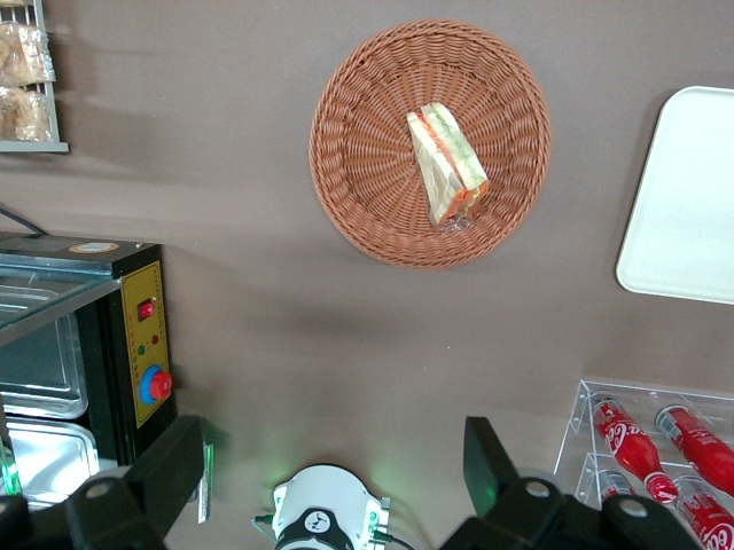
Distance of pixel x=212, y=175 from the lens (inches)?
About 24.4 in.
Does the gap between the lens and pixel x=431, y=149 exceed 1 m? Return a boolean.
False
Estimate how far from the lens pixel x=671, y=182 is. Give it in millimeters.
Maybe 570 mm.
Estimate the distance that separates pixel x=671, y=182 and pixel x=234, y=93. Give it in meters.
That's roughly 0.582 m.
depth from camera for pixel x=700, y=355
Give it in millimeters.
I'd estimate 634 mm.
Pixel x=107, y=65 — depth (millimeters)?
It's roughly 591 mm from the lens.
